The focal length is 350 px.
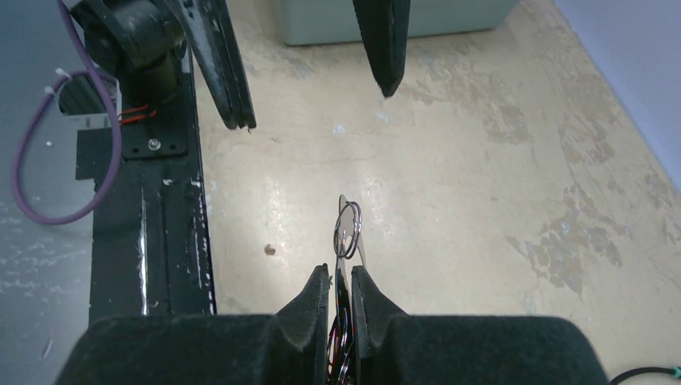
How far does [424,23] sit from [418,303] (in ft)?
1.40

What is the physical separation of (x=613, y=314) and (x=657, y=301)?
0.08 metres

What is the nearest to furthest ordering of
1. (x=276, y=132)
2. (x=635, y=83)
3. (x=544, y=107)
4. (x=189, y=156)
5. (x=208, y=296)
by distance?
1. (x=208, y=296)
2. (x=189, y=156)
3. (x=276, y=132)
4. (x=544, y=107)
5. (x=635, y=83)

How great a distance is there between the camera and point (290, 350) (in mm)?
38

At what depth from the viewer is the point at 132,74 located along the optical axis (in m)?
0.37

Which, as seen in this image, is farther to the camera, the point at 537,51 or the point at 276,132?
the point at 537,51

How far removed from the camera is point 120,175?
38.9cm

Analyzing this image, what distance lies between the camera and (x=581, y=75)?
62.8cm

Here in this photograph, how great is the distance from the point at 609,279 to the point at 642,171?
22.0cm

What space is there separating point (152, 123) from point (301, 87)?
198 millimetres

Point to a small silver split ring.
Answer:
(347, 229)

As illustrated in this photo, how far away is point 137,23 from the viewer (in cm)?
32.1

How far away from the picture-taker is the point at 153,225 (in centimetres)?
37.5

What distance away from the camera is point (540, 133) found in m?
0.55

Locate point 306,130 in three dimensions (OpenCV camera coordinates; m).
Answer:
(-0.054, -0.090, 0.467)

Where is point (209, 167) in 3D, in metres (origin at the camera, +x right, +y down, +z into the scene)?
(-0.167, -0.036, 0.421)

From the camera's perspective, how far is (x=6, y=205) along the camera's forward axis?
1.161 ft

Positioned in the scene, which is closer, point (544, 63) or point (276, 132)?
point (276, 132)
